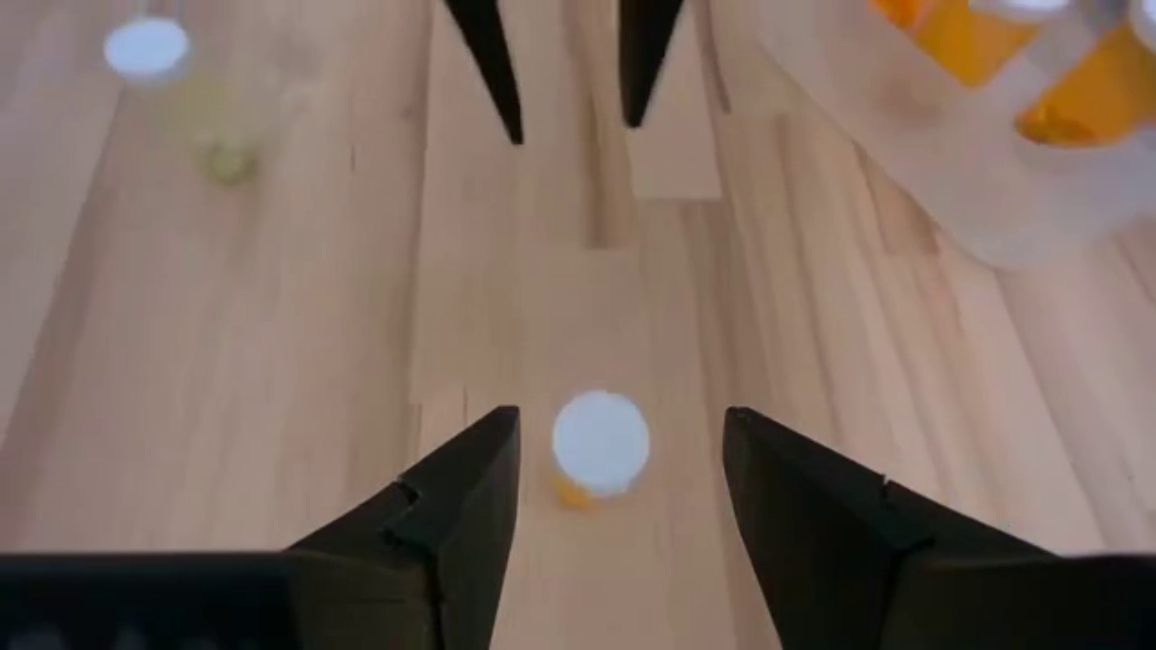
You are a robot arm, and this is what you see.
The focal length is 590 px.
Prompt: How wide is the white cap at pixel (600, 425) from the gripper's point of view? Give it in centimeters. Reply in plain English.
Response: Probably around 2.6 cm.

